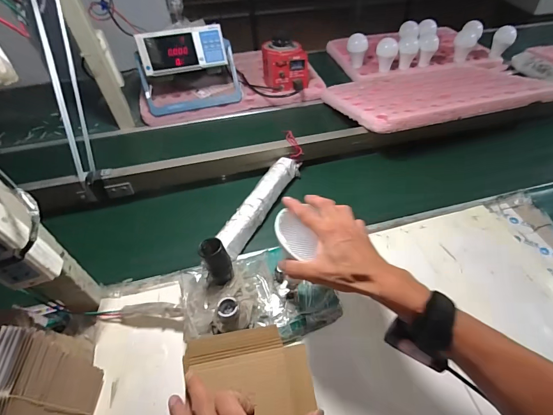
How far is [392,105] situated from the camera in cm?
75.0

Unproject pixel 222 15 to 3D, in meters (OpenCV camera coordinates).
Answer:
(-0.355, -1.302, 2.250)

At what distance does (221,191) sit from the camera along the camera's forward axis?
2.629 ft

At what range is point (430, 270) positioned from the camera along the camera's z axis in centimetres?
55.1

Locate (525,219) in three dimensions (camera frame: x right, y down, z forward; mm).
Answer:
(500, 24, 606)

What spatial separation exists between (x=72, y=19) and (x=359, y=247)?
801 millimetres

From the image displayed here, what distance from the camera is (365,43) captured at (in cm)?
100.4

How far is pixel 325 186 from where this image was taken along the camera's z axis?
30.89 inches

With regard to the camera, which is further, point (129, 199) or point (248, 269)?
point (129, 199)

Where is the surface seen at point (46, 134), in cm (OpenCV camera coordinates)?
(-61.0, -19.6, 93.5)

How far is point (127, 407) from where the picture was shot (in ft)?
1.460

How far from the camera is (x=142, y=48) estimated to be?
86.1 centimetres

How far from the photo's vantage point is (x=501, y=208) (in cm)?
62.5

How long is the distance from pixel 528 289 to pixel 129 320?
25.35 inches

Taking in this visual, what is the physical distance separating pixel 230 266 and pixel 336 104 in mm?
568

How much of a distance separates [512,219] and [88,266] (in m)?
0.797

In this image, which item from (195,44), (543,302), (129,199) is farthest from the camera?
(195,44)

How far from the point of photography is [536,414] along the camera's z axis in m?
0.252

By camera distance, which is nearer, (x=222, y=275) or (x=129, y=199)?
(x=222, y=275)

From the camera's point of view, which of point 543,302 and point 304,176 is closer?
point 543,302

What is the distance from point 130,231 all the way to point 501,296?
69.1cm

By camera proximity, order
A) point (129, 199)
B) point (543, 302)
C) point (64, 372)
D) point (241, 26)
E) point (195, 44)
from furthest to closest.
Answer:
point (241, 26) > point (195, 44) > point (129, 199) > point (543, 302) > point (64, 372)

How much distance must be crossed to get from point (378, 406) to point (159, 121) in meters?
0.860
